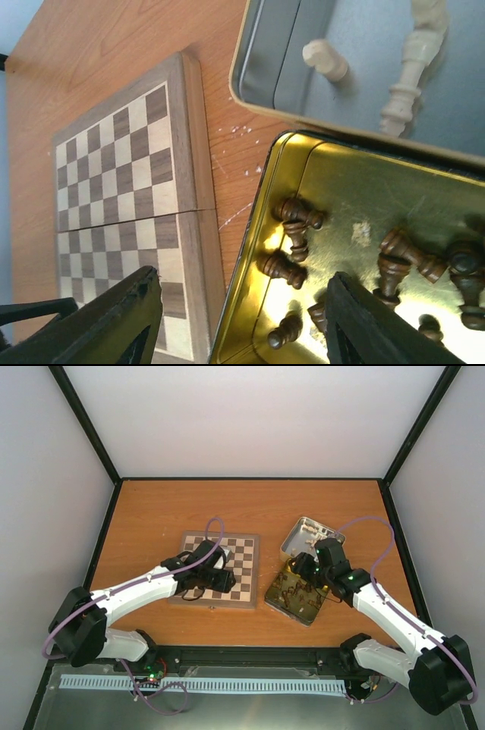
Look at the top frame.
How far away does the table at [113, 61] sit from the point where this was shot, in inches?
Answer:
Close to 14.9 in.
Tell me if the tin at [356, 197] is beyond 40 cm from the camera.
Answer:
No.
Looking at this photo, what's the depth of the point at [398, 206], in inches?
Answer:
The depth is 6.7 in.
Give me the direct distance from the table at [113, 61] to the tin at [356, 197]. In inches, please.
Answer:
Looks like 13.6 in.
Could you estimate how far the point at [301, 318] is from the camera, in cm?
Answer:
Its depth is about 20.8 cm.
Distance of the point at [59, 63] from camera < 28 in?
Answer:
Yes.
